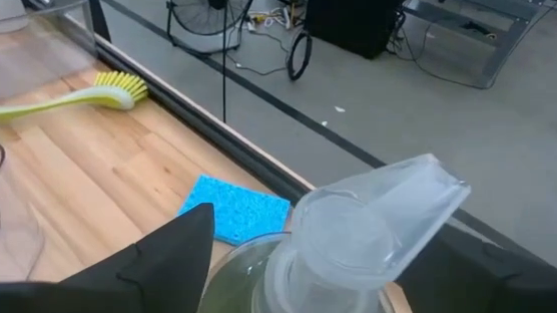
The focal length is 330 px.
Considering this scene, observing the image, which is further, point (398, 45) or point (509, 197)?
point (398, 45)

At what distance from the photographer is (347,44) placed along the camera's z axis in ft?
7.794

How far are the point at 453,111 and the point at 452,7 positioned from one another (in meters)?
0.832

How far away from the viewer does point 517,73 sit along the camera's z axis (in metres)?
2.424

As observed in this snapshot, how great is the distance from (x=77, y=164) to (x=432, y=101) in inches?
82.60

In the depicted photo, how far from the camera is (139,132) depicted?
1.334ft

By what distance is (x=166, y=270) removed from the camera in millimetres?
67

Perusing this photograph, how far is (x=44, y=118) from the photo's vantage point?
402 millimetres

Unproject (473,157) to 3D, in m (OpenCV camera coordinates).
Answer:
(1.035, 0.003, 1.738)

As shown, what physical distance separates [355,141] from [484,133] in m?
0.806

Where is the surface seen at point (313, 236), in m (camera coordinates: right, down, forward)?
(0.007, 0.016, 0.064)

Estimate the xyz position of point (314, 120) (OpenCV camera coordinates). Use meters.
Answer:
(0.194, -0.195, 1.793)

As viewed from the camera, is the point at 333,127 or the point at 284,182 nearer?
the point at 284,182

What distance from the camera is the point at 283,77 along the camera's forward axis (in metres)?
2.051

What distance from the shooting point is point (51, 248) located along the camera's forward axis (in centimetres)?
29.1

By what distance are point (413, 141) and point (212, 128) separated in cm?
157.9

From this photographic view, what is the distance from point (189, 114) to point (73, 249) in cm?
20.4

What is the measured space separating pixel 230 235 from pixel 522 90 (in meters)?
2.663

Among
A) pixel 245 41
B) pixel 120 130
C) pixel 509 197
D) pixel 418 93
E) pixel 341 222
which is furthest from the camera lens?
pixel 245 41

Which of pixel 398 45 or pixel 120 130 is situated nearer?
pixel 120 130

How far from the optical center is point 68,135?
38.8cm

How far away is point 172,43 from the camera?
7.149 feet

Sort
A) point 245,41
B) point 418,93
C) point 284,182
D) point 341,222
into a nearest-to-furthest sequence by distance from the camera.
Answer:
point 341,222 < point 284,182 < point 418,93 < point 245,41
